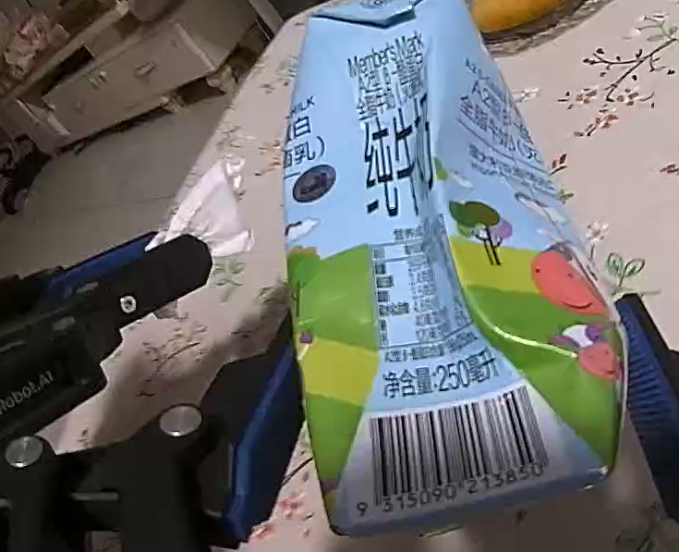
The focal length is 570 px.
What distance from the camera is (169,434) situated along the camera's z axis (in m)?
0.08

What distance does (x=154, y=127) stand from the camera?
1.88 meters

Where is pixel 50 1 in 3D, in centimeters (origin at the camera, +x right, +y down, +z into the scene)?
(-139.4, -113.1, 214.0)

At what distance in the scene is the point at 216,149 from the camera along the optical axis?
38.7cm

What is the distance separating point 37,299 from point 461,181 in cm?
16.2

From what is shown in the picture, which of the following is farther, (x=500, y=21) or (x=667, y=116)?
(x=500, y=21)

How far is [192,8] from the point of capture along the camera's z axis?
143.3 centimetres

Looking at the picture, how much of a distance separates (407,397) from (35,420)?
83 millimetres

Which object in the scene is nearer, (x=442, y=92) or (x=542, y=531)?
(x=442, y=92)

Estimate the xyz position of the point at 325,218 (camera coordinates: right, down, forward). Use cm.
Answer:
(-0.3, -1.1, 11.2)

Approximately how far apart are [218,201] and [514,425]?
0.13 metres

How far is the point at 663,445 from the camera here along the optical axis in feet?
0.25

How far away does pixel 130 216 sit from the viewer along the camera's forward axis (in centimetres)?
156.0

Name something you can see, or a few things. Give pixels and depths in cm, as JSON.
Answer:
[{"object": "tissue", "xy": [214, 210], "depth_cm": 18.7}]

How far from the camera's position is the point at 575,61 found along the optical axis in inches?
9.23

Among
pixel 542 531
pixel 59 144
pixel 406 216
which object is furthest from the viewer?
pixel 59 144

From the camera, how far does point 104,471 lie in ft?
0.27

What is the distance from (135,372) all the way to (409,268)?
246 mm
